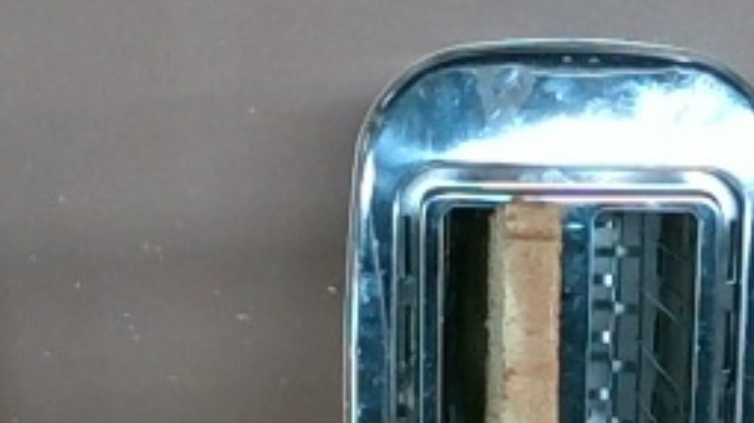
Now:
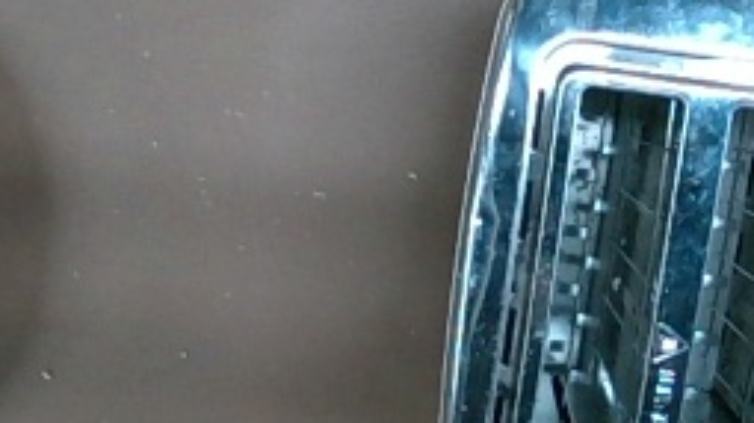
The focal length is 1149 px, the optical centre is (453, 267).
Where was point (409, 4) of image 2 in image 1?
[309, 123]
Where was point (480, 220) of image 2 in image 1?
[360, 350]
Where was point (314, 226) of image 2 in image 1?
[242, 348]
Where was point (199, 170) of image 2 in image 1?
[124, 306]
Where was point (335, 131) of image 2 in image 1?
[252, 254]
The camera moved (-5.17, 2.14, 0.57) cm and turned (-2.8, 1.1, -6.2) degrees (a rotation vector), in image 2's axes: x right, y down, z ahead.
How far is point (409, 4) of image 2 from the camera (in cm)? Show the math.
Same point in image 1: (309, 123)
Lens distortion: small
Corrected for the turn = (309, 123) rotated by (2.8, -1.1, 6.2) degrees = (305, 49)
Disparity in x = 305 - 409 = -104 px
Pixels from centre = 305 - 453 = -148 px
Depth = (focal length · move right - pixels from centre · move ahead) / disparity = (1149 · (-5.17) - (-148) · 0.57) / (-104) = (-5940.33 - (-84.36)) / (-104) = -5855.97 / (-104) = 56.3 cm
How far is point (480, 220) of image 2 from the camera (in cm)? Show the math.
Same point in image 1: (360, 350)
Lens distortion: small
Corrected for the turn = (360, 350) rotated by (2.8, -1.1, 6.2) degrees = (333, 282)
Disparity in x = 333 - 480 = -147 px
Pixels from centre = 333 - 453 = -120 px
Depth = (focal length · move right - pixels from centre · move ahead) / disparity = (1149 · (-5.17) - (-120) · 0.57) / (-147) = (-5940.33 - (-68.4)) / (-147) = -5871.93 / (-147) = 39.9 cm
